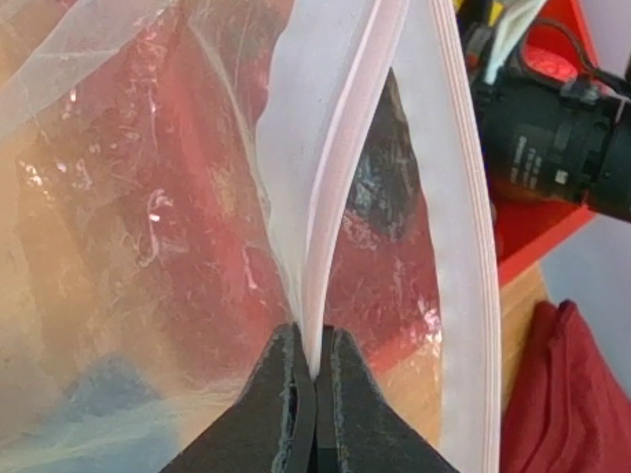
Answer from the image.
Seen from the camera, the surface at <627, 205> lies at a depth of 16 inches.
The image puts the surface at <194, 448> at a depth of 4 inches.
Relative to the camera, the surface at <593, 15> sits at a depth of 28 inches.
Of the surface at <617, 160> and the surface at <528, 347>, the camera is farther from the surface at <528, 347>.
